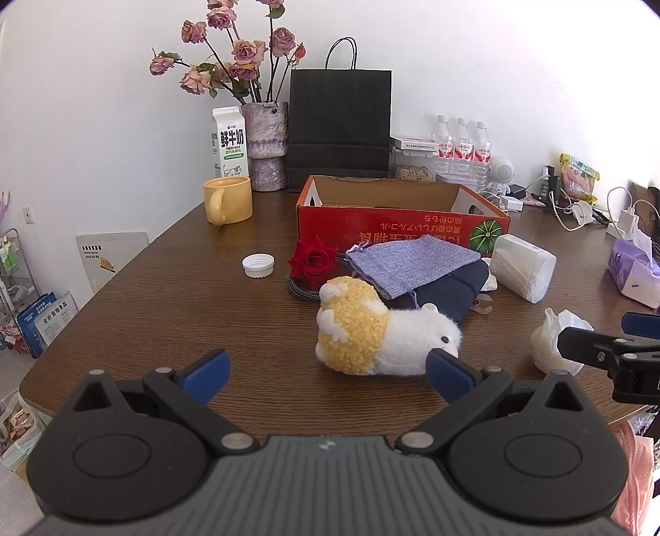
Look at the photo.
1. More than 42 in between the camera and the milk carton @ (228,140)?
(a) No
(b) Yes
(a)
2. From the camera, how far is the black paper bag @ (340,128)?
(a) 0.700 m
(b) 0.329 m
(a)
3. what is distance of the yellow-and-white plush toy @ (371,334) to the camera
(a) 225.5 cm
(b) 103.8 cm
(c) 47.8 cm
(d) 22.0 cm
(d)
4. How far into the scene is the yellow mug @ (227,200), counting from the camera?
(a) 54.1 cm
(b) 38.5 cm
(a)
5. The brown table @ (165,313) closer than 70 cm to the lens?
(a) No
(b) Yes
(b)
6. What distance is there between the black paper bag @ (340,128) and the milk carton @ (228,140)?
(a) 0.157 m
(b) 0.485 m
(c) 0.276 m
(c)
